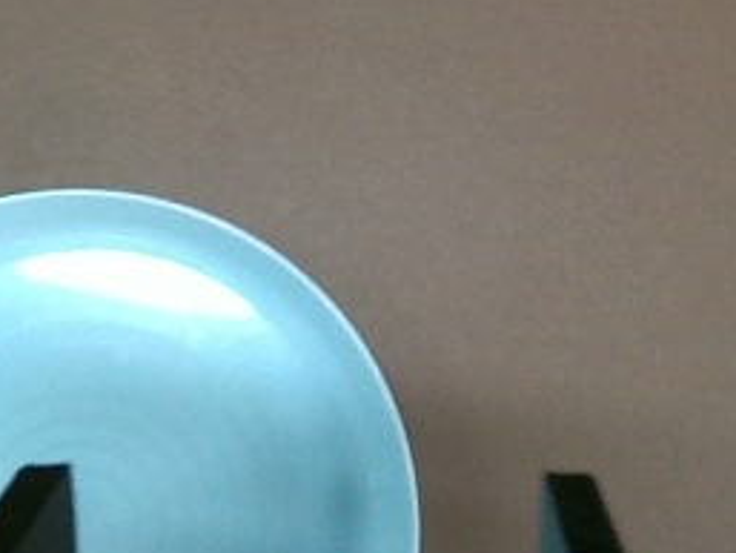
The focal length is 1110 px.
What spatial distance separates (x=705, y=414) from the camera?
1.118 ft

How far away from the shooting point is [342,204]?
0.33 meters

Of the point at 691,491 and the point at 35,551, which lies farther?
the point at 691,491

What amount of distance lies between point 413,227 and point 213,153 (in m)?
0.06

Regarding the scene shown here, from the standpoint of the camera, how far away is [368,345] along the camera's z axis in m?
0.33

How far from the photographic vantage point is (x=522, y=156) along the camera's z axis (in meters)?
0.34

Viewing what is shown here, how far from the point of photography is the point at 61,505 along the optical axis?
0.16 metres

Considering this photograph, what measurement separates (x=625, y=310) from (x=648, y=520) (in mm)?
61

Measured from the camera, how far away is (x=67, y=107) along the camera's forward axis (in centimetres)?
32.4

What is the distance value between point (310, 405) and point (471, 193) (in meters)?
0.08

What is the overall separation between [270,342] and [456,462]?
0.07 metres

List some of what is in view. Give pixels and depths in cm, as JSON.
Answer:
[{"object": "pale-blue plate", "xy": [204, 502], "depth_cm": 32.2}]

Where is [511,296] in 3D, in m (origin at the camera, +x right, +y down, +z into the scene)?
(0.043, 0.005, 0.336)

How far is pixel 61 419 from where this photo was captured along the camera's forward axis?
318mm

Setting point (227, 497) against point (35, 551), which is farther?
point (227, 497)

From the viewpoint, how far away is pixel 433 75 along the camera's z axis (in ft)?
1.09

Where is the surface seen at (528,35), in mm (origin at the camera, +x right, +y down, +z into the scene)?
(50, -75, 337)

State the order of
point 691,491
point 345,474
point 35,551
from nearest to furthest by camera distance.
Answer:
point 35,551 < point 345,474 < point 691,491
